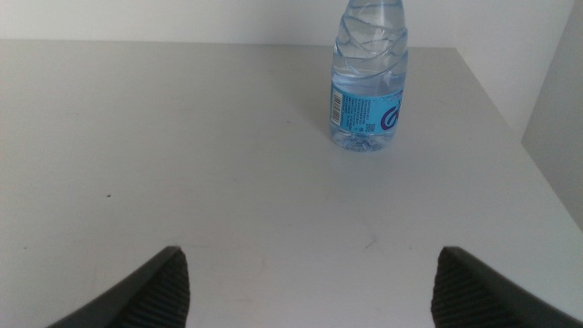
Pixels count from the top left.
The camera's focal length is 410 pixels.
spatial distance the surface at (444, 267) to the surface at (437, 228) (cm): 22.0
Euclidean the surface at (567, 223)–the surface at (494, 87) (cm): 36.4
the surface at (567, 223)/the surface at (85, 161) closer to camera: surface at (567, 223)
